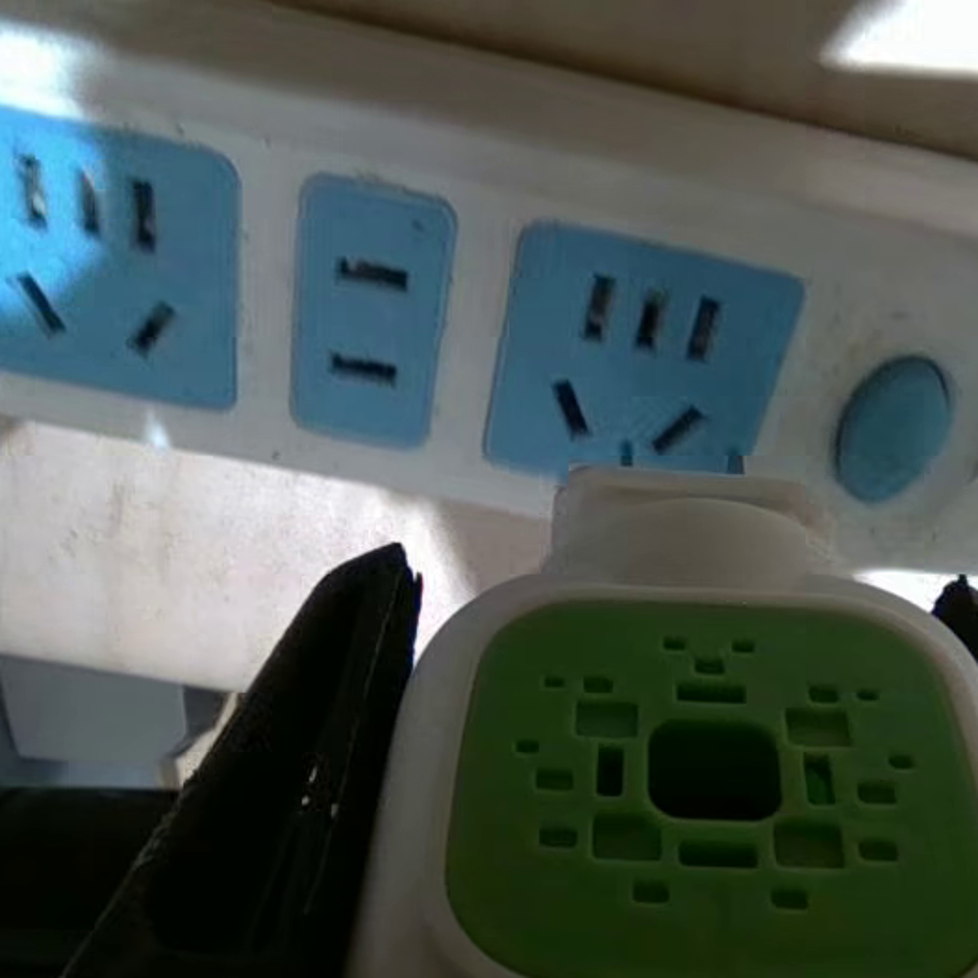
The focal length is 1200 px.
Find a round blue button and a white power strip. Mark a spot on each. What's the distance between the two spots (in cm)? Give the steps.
Round blue button: at (890, 428), depth ≈ 17.3 cm
White power strip: at (421, 276), depth ≈ 16.3 cm
Offset across the image ≈ 6.9 cm
Depth offset = 17.3 - 16.3 = 1.0 cm
Total distance = √(offset across the image² + depth offset²) = √(6.9² + 1.0²) = 7.0 cm
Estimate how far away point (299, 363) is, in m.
0.171
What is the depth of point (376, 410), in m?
0.175
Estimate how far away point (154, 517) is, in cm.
21.5
